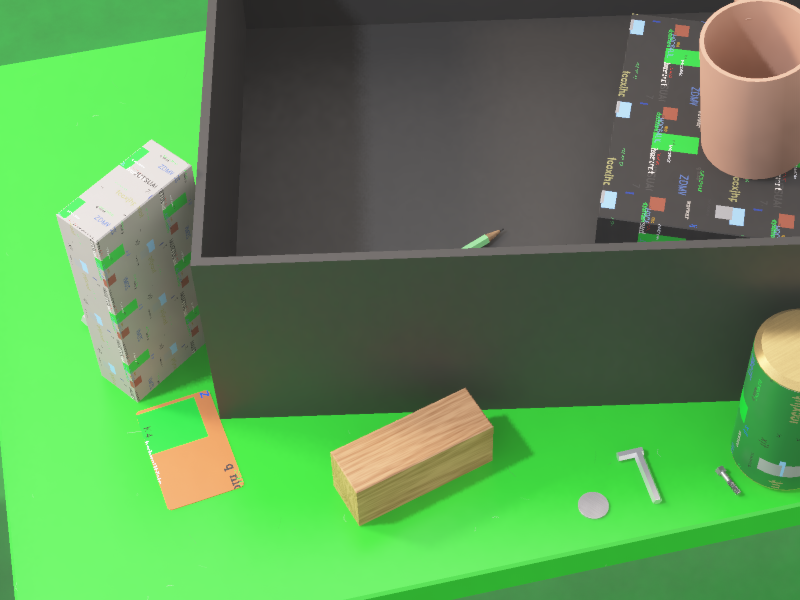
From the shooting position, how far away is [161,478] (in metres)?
1.145

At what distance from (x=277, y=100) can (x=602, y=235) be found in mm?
303

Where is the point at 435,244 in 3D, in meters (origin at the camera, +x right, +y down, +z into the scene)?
(0.027, -0.042, 1.264)

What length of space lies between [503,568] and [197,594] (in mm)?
200

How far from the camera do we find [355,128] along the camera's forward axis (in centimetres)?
134.0

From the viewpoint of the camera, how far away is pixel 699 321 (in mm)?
1099

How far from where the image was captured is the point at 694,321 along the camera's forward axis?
43.28 inches

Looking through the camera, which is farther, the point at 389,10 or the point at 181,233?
the point at 389,10

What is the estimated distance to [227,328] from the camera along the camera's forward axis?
3.584ft

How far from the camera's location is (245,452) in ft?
3.797

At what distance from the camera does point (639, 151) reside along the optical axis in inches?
49.34

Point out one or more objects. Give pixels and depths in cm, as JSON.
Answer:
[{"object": "mug", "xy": [751, 109], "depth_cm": 116.9}, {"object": "box", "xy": [137, 267], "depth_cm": 109.6}]

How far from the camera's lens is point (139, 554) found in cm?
111.0

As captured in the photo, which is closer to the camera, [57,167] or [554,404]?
[554,404]

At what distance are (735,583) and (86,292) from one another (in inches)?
37.23

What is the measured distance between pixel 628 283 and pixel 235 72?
401 mm

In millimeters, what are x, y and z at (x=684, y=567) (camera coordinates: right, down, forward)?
(308, 290, 1816)

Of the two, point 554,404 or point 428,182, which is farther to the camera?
point 428,182
